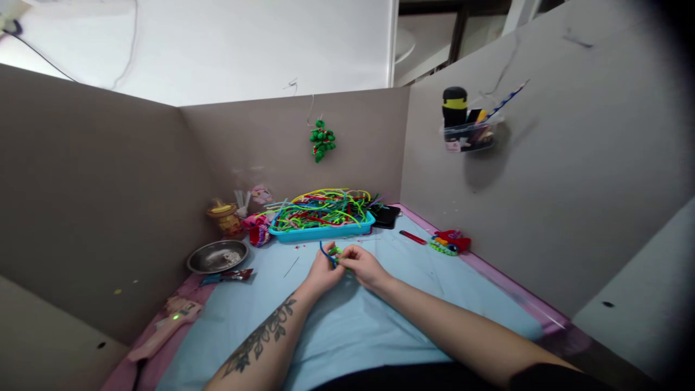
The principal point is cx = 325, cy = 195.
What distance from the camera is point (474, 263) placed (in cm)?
43.9

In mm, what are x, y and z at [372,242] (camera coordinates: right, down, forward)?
(151, 199, 546)

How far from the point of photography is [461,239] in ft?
1.547

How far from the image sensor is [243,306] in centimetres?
36.7

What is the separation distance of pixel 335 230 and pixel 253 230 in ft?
0.965

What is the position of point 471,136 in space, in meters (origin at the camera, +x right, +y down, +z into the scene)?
(0.290, -0.155, 0.339)

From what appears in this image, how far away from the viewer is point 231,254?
1.788 ft

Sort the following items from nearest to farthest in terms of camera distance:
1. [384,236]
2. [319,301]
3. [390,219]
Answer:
[319,301] → [384,236] → [390,219]

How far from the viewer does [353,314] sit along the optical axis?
33.0 cm

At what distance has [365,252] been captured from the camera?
15.28 inches

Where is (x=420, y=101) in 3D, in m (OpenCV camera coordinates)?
(0.311, -0.411, 0.558)

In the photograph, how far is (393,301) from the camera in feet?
1.024

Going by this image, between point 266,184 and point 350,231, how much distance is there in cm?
41.3

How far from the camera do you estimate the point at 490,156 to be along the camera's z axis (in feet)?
1.205

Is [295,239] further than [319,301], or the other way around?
[295,239]

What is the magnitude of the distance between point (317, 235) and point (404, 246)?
0.276 metres

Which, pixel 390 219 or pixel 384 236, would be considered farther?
pixel 390 219

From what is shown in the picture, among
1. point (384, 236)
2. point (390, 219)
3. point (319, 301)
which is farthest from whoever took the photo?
point (390, 219)

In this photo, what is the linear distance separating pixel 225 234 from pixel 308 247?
0.309 meters

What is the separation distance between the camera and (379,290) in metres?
0.333

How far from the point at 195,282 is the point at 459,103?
0.785m

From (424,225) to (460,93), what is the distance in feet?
1.720
